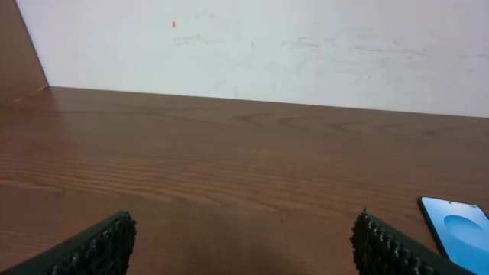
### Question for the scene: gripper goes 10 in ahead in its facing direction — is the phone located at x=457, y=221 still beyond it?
No

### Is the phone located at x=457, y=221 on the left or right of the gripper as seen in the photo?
Right, that's it.

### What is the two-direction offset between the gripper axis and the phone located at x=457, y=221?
You'd move 10.4 in right and 6.2 in down.

